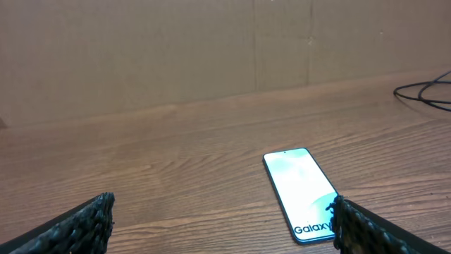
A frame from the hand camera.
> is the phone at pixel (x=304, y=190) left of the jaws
No.
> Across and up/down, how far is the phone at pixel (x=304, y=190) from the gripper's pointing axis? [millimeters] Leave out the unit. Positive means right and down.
(105, 136)
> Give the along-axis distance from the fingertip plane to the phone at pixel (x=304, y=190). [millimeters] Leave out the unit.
166
